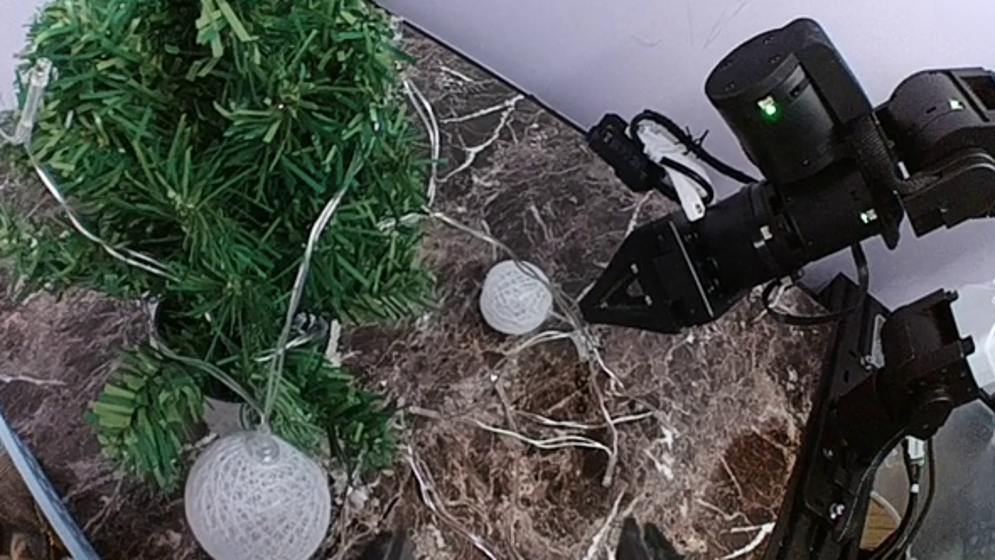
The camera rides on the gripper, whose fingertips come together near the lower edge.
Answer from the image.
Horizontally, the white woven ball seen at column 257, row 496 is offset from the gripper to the left.
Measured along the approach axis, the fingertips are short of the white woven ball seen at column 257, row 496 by 46mm.
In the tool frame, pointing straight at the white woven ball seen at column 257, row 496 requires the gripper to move down.
